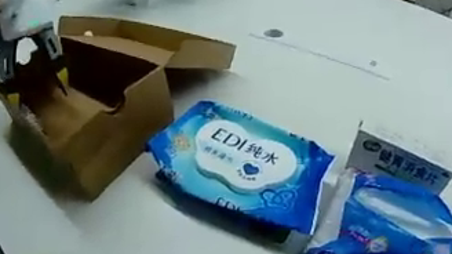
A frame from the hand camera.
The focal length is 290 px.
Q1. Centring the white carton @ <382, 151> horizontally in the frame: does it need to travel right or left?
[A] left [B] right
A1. [A] left

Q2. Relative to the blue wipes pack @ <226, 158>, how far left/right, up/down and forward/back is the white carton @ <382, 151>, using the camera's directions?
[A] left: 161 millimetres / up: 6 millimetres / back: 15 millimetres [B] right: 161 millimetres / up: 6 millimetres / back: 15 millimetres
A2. [B] right: 161 millimetres / up: 6 millimetres / back: 15 millimetres

